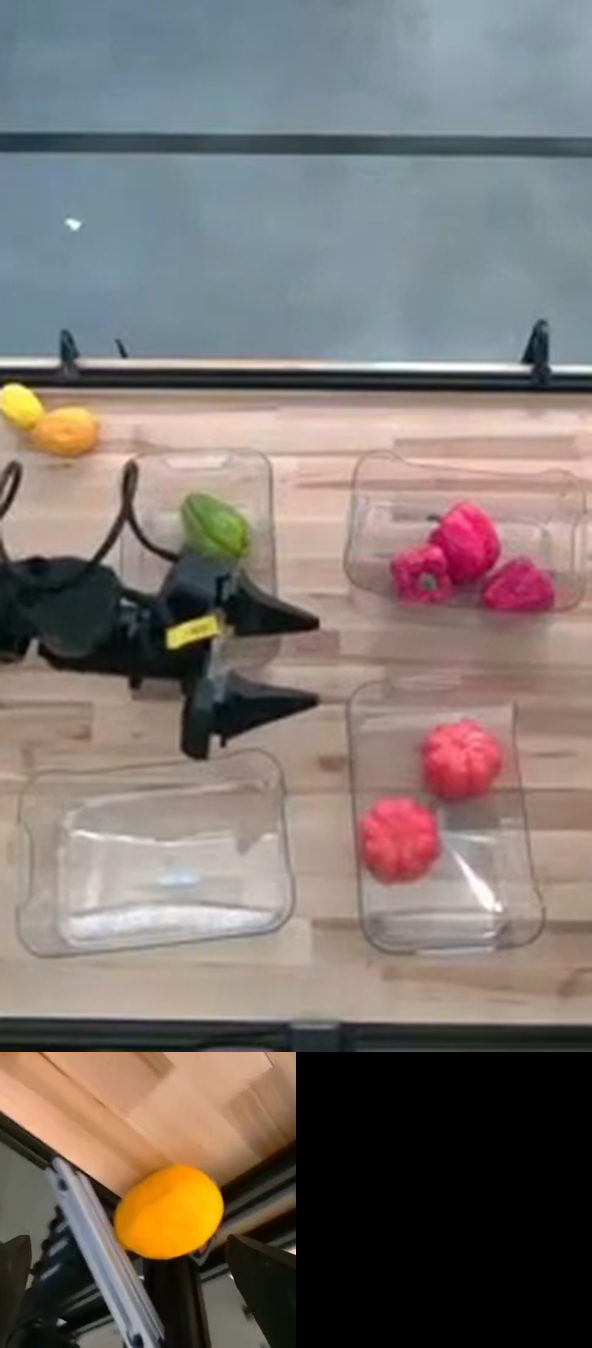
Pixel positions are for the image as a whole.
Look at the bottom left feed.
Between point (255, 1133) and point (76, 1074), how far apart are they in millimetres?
118

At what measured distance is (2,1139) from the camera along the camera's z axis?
0.171m

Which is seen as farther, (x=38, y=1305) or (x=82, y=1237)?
(x=38, y=1305)

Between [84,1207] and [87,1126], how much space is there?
0.054 meters

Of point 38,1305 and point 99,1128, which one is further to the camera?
point 38,1305

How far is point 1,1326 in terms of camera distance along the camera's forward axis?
3.00 inches

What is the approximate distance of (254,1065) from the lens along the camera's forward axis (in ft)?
0.504

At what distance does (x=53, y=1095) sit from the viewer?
15.6 cm

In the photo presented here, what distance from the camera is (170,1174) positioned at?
18.4 centimetres

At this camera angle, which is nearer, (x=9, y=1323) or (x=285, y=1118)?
(x=9, y=1323)

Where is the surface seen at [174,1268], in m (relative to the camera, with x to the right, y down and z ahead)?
(0.019, 0.052, 0.208)

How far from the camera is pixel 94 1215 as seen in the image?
18.3 centimetres

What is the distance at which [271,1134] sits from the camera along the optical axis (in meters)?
0.182

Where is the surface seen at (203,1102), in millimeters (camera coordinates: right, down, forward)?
(32, -58, 166)

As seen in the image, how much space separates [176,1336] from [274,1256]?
0.366 ft

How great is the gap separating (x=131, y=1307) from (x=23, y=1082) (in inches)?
5.98

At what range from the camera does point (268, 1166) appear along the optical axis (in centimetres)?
19.5
